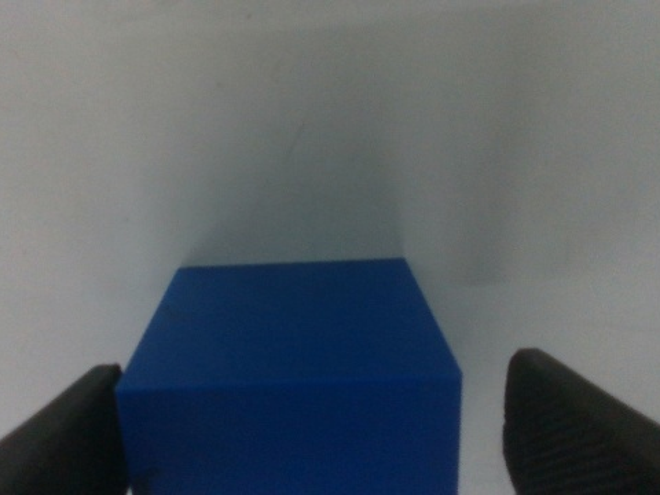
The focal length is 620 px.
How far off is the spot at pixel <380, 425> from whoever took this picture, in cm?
10.5 centimetres
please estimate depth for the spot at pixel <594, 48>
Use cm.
13.9 centimetres
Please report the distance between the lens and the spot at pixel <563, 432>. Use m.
0.099 metres
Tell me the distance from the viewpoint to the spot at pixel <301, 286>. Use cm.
13.8 centimetres
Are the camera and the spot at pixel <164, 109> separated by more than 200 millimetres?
No
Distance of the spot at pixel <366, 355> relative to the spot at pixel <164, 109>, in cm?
6.8 centimetres
